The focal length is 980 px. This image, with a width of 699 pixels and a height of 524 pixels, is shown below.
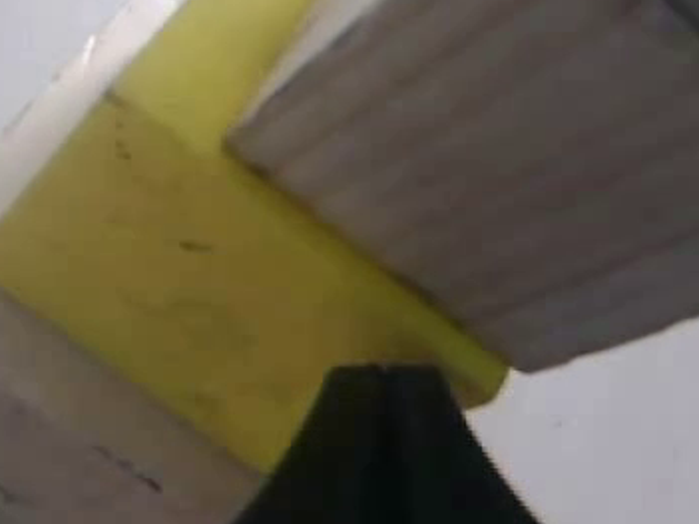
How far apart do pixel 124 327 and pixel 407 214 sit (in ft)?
0.179

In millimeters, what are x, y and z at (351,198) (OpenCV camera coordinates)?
(0, -7, 108)

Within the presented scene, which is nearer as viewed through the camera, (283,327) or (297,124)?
(297,124)

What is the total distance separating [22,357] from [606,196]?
0.094 metres

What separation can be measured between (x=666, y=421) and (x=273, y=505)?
286 mm

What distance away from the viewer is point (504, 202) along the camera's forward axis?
0.325ft

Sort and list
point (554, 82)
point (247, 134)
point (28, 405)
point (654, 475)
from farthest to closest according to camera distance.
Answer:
point (654, 475) → point (28, 405) → point (247, 134) → point (554, 82)

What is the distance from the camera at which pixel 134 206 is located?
118 mm

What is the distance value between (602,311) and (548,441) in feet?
0.704

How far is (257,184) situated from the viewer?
0.362 ft

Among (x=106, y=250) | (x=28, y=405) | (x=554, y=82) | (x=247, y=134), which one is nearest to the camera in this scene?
(x=554, y=82)

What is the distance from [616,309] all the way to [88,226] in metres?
0.066

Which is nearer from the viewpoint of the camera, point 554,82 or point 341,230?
point 554,82

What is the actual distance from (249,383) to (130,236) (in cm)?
2.9

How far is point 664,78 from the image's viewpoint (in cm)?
8.0

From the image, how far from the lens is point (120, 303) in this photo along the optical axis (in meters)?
0.138

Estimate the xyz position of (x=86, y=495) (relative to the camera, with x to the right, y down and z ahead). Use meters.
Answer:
(-0.043, 0.038, 0.169)

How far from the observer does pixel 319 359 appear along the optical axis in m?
0.128

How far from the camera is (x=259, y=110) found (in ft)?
0.339

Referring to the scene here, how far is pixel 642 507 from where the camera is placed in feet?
1.068

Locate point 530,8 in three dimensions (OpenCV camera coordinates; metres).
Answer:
(0.015, -0.021, 0.080)

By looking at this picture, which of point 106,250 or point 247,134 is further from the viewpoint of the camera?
point 106,250

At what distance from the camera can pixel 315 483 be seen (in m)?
0.090
